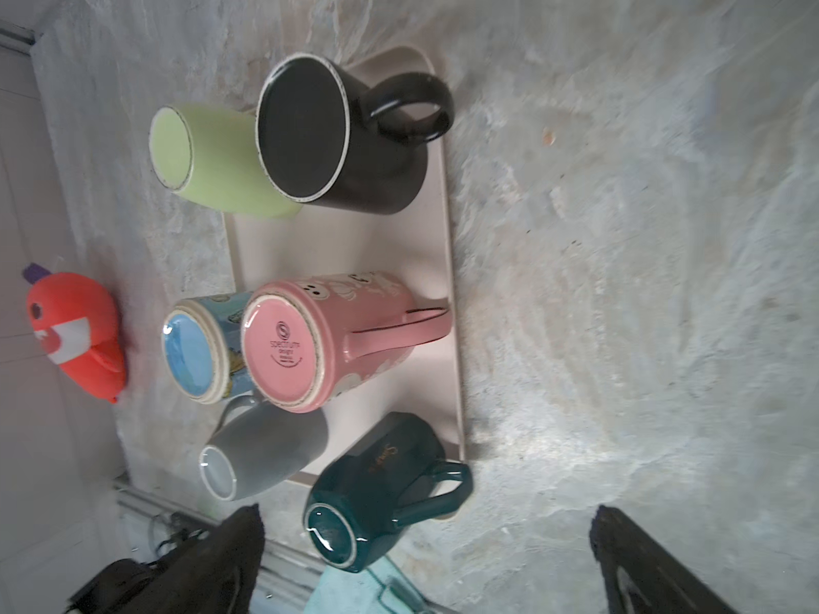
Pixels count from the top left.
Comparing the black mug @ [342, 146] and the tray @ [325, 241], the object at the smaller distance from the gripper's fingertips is the black mug.
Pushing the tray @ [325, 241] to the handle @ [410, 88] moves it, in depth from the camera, closer
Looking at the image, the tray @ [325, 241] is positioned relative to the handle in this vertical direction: down.
